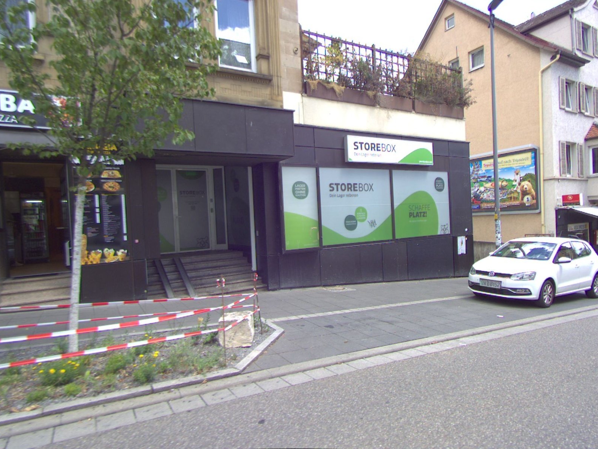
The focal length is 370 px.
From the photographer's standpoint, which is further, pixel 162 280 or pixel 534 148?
pixel 534 148

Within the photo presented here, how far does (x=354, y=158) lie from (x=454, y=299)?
14.9 ft

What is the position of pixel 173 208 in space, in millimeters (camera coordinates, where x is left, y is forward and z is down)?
(3735, 10977, -470)

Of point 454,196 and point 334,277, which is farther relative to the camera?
point 454,196

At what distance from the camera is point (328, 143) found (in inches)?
397

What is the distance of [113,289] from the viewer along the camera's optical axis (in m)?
7.30

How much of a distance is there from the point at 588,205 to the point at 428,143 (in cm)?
1066

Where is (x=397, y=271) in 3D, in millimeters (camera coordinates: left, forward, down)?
(-3031, 11352, 1385)

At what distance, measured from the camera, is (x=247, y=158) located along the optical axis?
929 cm

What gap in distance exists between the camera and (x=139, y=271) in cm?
758

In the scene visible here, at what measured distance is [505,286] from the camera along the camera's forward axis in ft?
26.1

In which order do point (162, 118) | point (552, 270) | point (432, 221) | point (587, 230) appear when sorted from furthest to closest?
point (587, 230), point (432, 221), point (552, 270), point (162, 118)

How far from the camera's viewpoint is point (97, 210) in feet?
23.8

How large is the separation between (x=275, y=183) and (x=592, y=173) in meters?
17.3

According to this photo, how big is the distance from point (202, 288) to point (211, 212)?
3445mm

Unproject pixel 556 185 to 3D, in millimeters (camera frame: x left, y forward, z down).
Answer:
(-11794, 16934, -1711)

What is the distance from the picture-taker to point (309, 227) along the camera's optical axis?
31.9 ft

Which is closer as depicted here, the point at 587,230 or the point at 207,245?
the point at 207,245

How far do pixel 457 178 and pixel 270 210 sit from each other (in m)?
7.46

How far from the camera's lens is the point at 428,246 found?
12.1 meters

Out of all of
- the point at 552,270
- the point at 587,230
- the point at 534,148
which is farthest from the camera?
the point at 587,230

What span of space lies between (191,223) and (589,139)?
19.1 metres

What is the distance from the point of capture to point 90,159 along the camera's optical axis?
398 centimetres
